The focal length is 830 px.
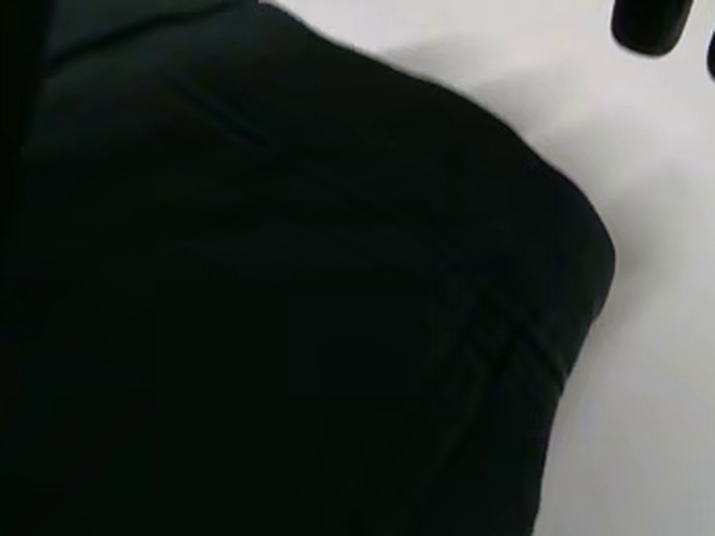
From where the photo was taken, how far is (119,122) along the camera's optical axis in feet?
0.473

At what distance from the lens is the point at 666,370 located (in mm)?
174

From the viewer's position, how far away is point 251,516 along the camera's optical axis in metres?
0.110

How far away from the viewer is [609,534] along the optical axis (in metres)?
0.142

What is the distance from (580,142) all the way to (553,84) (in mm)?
25

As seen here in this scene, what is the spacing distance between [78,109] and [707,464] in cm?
13.6

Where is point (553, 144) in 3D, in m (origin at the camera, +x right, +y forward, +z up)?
(0.052, 0.214, 0.033)

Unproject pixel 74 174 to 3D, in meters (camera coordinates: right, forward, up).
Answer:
(-0.045, 0.133, 0.015)

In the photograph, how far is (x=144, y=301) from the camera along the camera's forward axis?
0.127 metres

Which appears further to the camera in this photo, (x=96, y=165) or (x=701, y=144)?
(x=701, y=144)

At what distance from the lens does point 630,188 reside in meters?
0.215

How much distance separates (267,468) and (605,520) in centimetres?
6.5

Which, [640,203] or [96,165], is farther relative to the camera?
[640,203]

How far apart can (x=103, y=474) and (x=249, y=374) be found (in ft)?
0.082

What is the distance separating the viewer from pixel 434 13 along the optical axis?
0.235 m

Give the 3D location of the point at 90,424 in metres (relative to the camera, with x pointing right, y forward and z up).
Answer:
(-0.035, 0.113, -0.021)

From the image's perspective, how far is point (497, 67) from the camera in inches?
9.02

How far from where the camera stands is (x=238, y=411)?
0.119 metres
